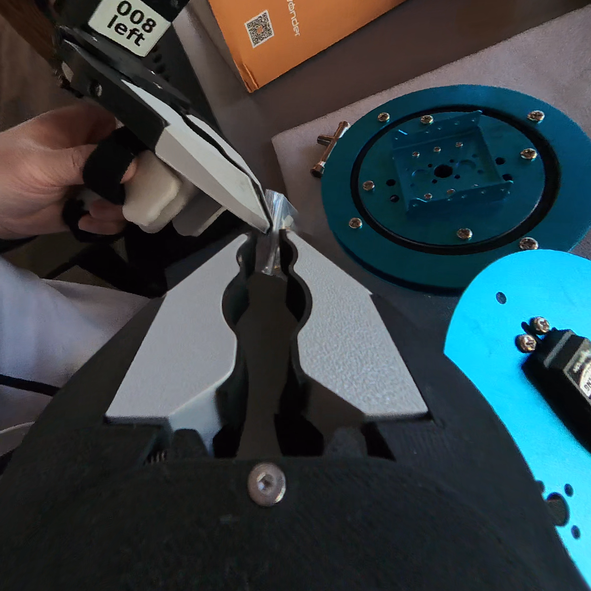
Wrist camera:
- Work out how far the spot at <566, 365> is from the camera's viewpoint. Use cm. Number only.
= 11
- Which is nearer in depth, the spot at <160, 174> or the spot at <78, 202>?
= spot at <160, 174>
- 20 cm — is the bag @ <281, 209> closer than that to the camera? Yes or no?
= yes
